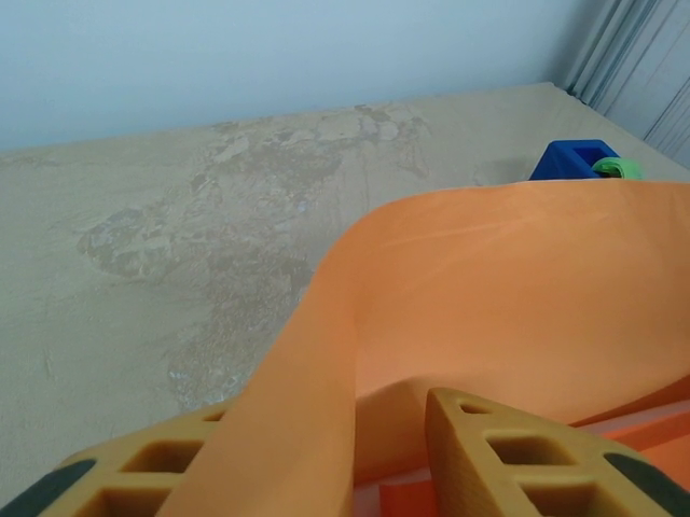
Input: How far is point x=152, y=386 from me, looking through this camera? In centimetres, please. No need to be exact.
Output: The camera is separated from point x=152, y=386 by 25 centimetres.
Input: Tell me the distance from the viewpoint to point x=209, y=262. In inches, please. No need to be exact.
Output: Point x=209, y=262 appears at a camera distance of 13 inches.
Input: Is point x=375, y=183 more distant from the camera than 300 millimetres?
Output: yes
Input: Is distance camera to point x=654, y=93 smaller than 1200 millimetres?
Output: yes
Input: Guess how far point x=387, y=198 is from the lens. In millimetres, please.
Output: Point x=387, y=198 sits 399 millimetres from the camera.
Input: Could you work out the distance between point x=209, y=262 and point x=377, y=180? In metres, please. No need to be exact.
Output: The estimated distance from point x=377, y=180 to point x=209, y=262 is 0.19 metres.
